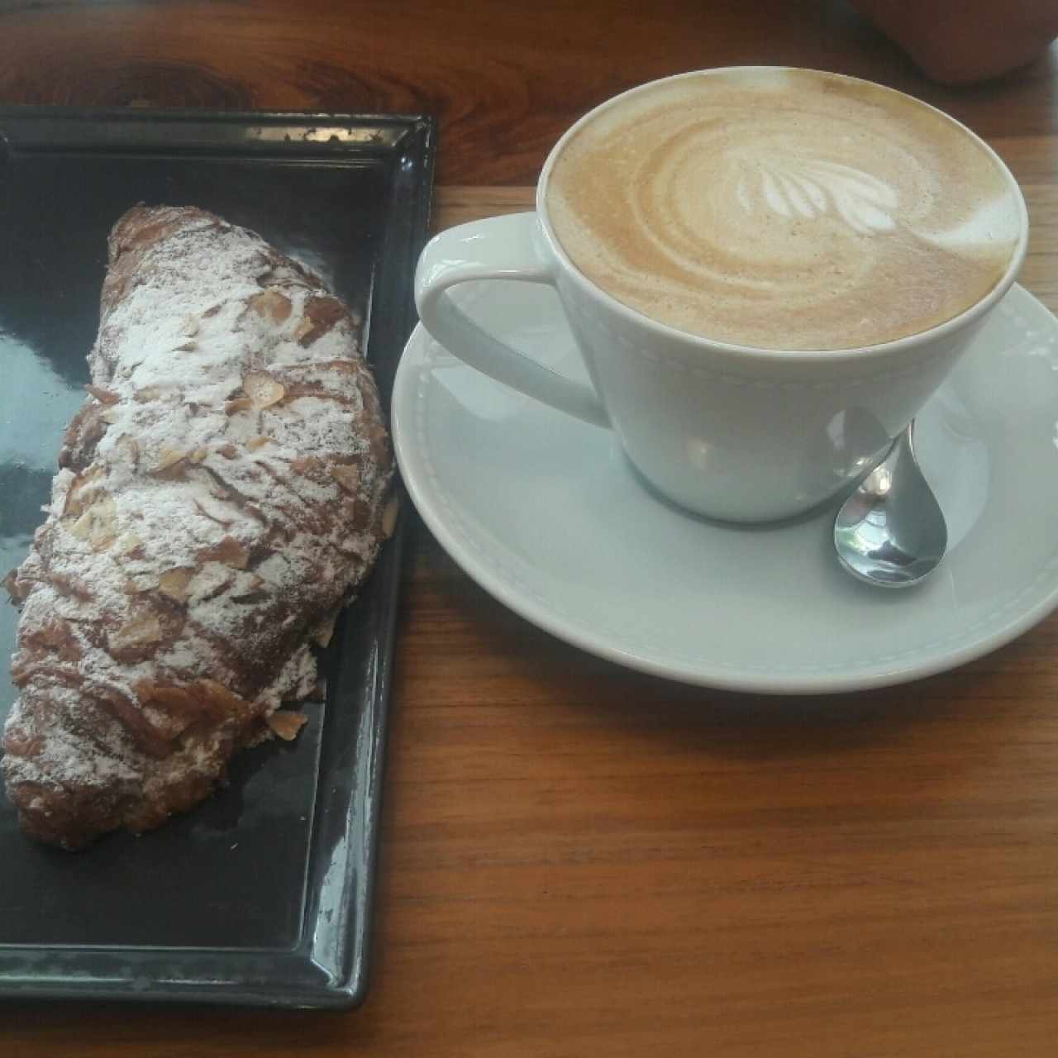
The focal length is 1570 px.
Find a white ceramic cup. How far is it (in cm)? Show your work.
Pixel: (694, 380)
Edges: (415, 291), (898, 431)
Span in the image = √((898 - 415)² + (431 - 291)²) = 503 px
Real span ≈ 10.8 cm
Depth = focal length · real span / span in the image = 1570 · 10.8 / 503 = 33.7 cm
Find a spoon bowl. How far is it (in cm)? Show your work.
Pixel: (891, 522)
Edges: (880, 586), (912, 421)
Span in the image = √((912 - 880)² + (586 - 421)²) = 168 px
Real span ≈ 3.8 cm
Depth = focal length · real span / span in the image = 1570 · 3.8 / 168 = 35.5 cm
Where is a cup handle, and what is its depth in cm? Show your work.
Pixel: (474, 342)
Edges: (449, 230), (593, 424)
Span in the image = √((593 - 449)² + (424 - 230)²) = 242 px
Real span ≈ 5.4 cm
Depth = focal length · real span / span in the image = 1570 · 5.4 / 242 = 35.0 cm
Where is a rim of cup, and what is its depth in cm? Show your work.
Pixel: (756, 350)
Edges: (536, 205), (1019, 269)
Span in the image = √((1019 - 536)² + (269 - 205)²) = 487 px
Real span ≈ 9.8 cm
Depth = focal length · real span / span in the image = 1570 · 9.8 / 487 = 31.6 cm
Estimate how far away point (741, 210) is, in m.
0.345
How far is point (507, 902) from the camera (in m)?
0.318
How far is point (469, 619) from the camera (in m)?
0.365
